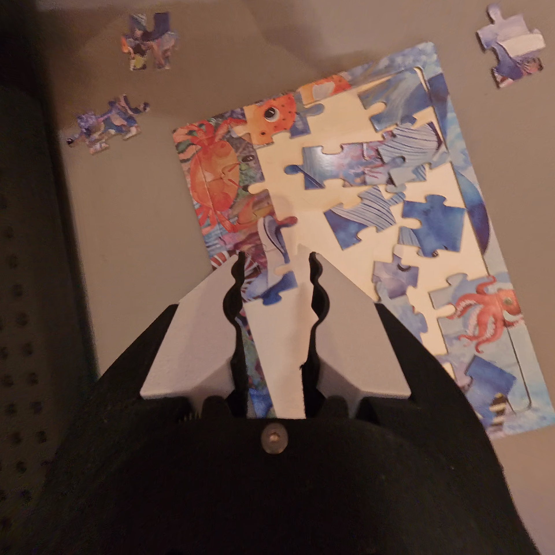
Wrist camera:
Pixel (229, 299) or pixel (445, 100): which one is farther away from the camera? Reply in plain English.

Pixel (445, 100) sits farther back.

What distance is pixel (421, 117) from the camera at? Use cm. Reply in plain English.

About 18.2 cm from the camera.

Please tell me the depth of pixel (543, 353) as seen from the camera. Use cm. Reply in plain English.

Depth: 17.5 cm.

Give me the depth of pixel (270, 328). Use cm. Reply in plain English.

About 18.7 cm.

